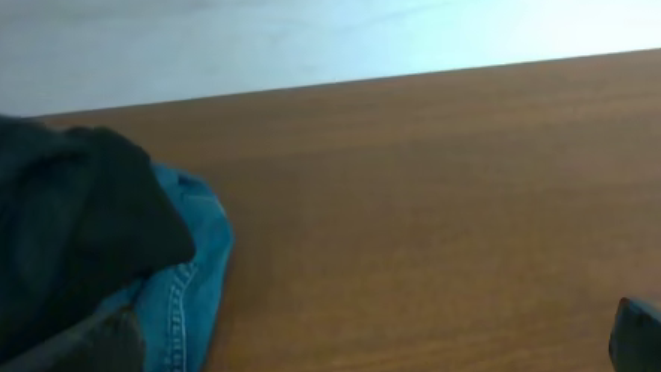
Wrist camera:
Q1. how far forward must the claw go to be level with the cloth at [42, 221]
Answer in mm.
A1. 129 millimetres

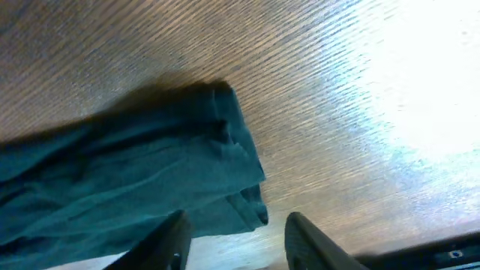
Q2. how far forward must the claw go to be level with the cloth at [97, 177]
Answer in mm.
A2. 53 millimetres

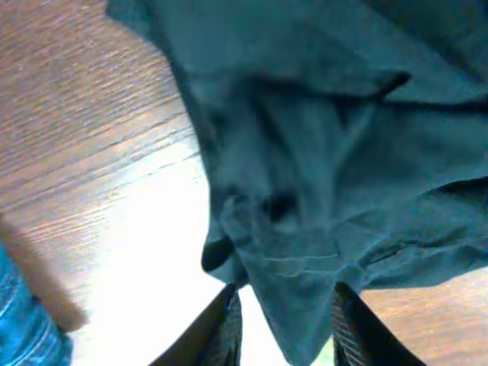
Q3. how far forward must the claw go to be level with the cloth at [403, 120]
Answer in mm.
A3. 60 millimetres

